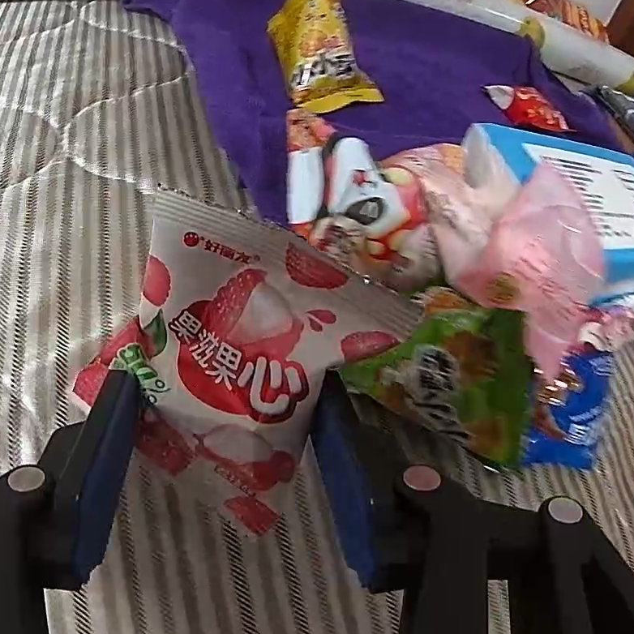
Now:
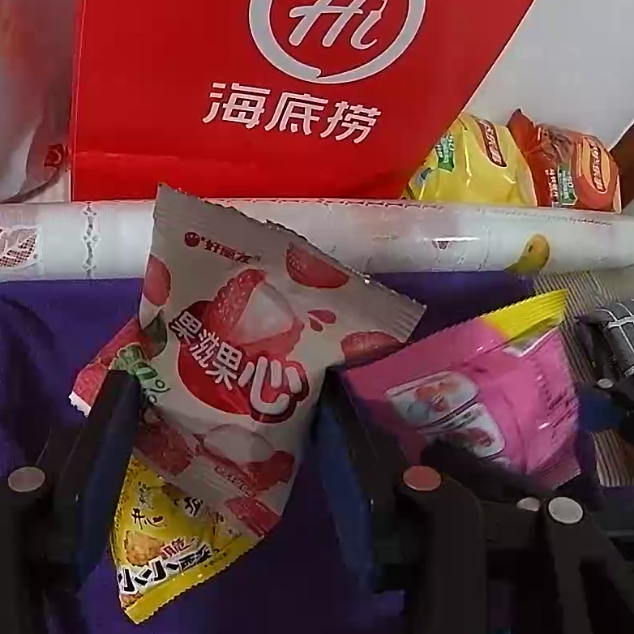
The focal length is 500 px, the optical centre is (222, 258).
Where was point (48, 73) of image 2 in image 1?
out of view
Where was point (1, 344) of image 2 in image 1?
out of view
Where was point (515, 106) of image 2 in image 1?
out of view
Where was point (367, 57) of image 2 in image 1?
out of view
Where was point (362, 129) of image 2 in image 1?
out of view
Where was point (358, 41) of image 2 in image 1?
out of view
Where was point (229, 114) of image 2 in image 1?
out of view
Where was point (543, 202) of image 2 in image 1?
hidden
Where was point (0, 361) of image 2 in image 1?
out of view
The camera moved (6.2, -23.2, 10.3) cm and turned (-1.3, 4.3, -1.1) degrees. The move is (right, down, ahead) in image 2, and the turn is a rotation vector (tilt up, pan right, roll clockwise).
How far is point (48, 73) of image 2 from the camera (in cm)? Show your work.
Match in image 1: out of view, so can't triangulate
Estimated depth: about 25.3 cm
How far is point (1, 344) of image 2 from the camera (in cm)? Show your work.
Match in image 1: out of view, so can't triangulate
Estimated depth: about 19.3 cm
